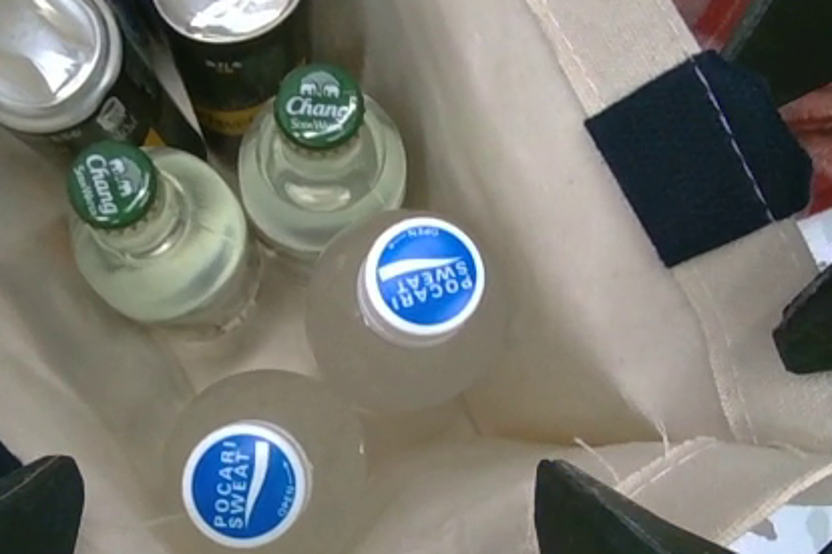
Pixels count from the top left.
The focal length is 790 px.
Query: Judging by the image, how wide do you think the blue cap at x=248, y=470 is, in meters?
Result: 0.029 m
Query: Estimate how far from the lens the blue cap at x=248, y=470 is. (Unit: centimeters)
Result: 18.4 cm
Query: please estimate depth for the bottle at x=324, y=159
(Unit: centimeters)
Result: 24.4 cm
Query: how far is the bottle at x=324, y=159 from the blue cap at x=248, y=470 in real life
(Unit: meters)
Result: 0.107 m
